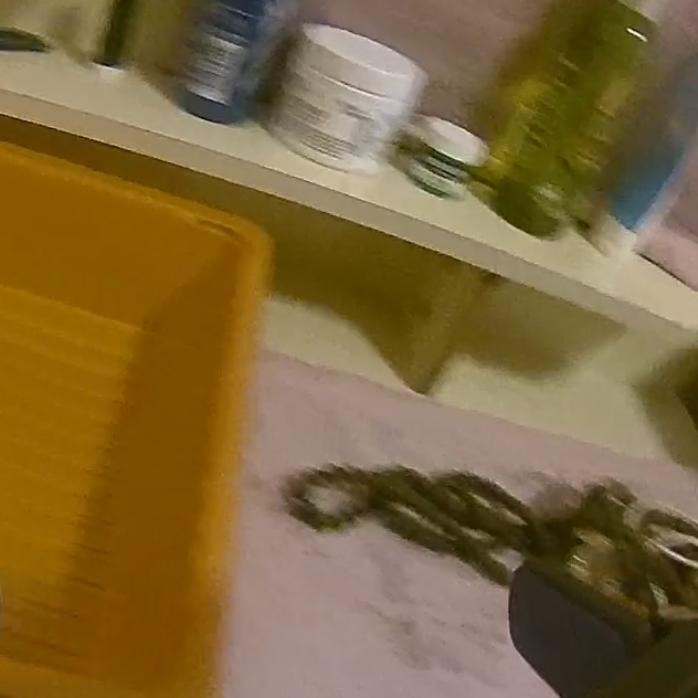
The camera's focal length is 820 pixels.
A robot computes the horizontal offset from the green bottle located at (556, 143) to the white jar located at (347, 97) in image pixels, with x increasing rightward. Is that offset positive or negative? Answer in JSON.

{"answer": "negative"}

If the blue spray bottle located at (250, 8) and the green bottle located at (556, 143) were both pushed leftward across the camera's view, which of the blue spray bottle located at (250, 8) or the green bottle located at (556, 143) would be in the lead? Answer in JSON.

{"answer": "the blue spray bottle"}

